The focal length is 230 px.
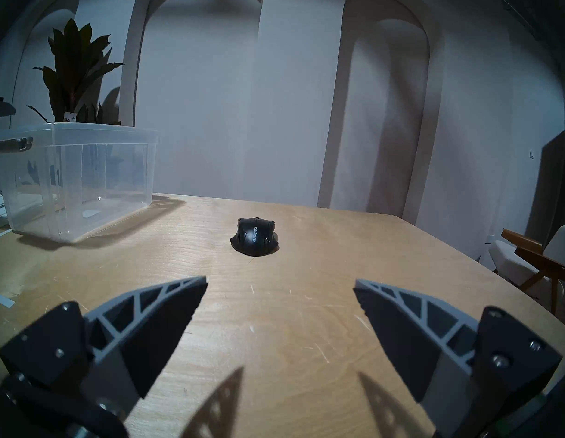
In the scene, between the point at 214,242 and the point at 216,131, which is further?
the point at 216,131

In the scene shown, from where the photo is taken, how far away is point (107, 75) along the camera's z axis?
112.2cm

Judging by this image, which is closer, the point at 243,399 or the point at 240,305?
the point at 243,399

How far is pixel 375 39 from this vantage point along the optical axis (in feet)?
4.710

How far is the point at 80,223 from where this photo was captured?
0.951 feet

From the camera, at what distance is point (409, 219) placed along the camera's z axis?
5.667 ft

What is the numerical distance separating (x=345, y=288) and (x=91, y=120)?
5.303 feet

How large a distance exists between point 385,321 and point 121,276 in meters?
0.264

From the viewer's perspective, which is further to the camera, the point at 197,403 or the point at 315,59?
the point at 315,59

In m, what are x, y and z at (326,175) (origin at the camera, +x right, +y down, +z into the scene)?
(0.328, -0.329, 1.676)

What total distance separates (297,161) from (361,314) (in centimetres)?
128.7

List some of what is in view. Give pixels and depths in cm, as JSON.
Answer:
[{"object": "table", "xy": [275, 324], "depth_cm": 19.9}]

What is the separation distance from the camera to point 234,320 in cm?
19.8

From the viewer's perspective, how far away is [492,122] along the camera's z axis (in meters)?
1.502

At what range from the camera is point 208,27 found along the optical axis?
1.286 m

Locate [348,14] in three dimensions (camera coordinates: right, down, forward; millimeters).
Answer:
(475, -1468, 1365)

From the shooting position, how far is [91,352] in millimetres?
49

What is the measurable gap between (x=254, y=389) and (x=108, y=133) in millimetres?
379
